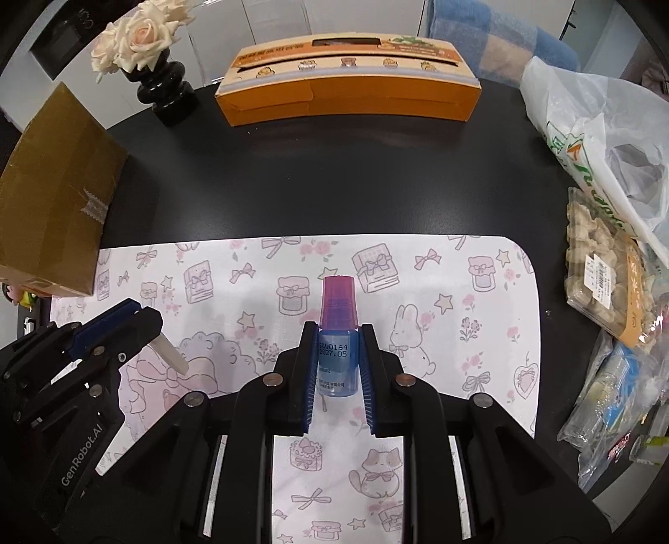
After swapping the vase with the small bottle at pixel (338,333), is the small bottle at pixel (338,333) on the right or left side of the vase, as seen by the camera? left
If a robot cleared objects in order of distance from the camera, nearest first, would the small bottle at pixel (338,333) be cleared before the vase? yes
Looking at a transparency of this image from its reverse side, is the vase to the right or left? right
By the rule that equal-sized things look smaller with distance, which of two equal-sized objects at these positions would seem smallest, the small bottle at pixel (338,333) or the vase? the vase
